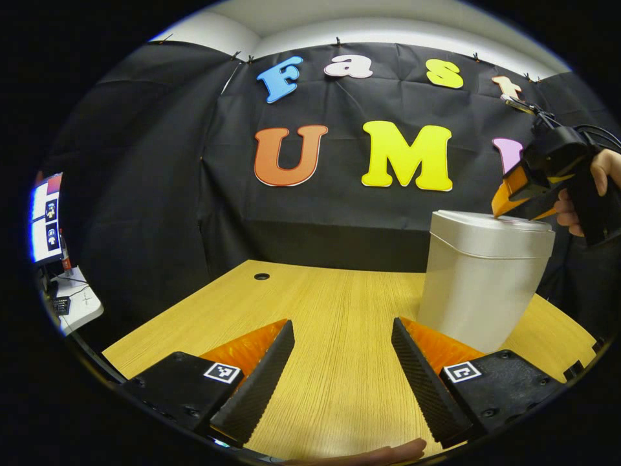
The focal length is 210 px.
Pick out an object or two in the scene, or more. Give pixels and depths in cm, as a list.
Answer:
- tabletop [323,304]: 47.0 cm
- garbage bin [482,285]: 18.8 cm

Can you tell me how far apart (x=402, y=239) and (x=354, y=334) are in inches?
16.20

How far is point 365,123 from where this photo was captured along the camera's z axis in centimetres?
63.5

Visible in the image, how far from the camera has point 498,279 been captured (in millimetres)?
177

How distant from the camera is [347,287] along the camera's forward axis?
55.0cm

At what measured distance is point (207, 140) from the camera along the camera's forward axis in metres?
0.739

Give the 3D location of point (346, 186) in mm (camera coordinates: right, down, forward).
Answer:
(118, -179, 677)

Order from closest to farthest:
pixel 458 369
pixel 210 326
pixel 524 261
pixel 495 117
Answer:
pixel 458 369, pixel 524 261, pixel 210 326, pixel 495 117

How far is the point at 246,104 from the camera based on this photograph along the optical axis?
0.710 m

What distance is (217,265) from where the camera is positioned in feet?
2.730

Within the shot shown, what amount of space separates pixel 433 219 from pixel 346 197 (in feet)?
1.267

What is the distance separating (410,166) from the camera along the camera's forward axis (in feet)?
2.026

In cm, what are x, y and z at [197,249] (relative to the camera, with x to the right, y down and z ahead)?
(-48.0, 7.3, 77.7)

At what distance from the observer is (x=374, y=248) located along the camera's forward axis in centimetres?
66.3

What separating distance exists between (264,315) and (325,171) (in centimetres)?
54.5

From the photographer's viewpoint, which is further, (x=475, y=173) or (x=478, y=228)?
(x=475, y=173)

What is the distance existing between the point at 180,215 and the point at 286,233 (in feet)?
1.444

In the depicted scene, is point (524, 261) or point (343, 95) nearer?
point (524, 261)
